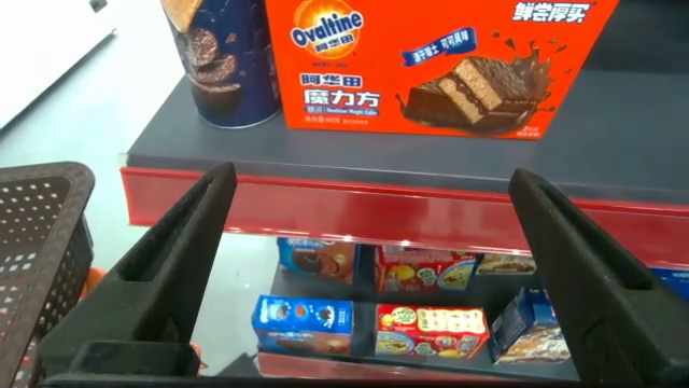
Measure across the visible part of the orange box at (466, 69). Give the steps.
Real span ≈ 17.7 cm
Opposite edges: (277, 69), (578, 69)
Apparent span = 578 - 277 = 301 px
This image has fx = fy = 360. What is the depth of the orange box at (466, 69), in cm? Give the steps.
Depth = focal length · real span / apparent span = 360 · 17.7 / 301 = 21.2 cm
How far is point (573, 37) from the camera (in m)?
0.188
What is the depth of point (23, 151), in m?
1.532
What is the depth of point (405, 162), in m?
0.231
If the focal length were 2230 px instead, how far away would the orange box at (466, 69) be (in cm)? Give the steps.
Depth = focal length · real span / apparent span = 2230 · 17.7 / 301 = 131.1 cm
